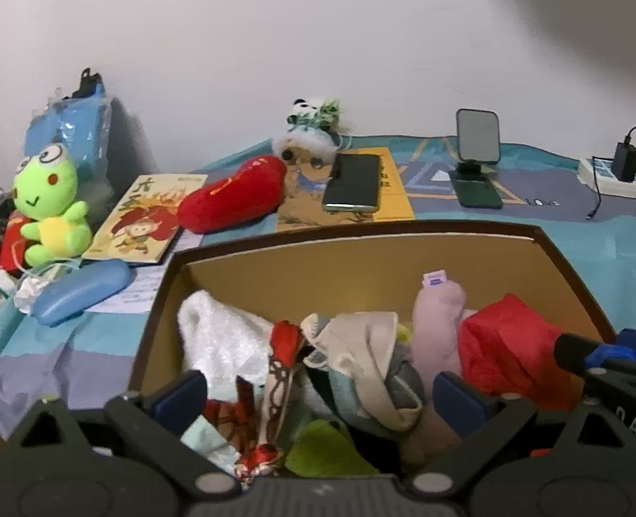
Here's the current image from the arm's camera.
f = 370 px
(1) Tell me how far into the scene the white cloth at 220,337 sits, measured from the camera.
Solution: approx. 22.9 cm
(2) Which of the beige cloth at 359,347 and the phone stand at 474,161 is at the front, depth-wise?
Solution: the beige cloth
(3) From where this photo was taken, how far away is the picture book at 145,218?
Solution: approx. 50.4 cm
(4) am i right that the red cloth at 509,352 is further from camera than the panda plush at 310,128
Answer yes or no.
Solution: no
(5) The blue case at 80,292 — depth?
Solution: approx. 39.2 cm
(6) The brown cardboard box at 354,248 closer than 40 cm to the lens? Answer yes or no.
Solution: yes
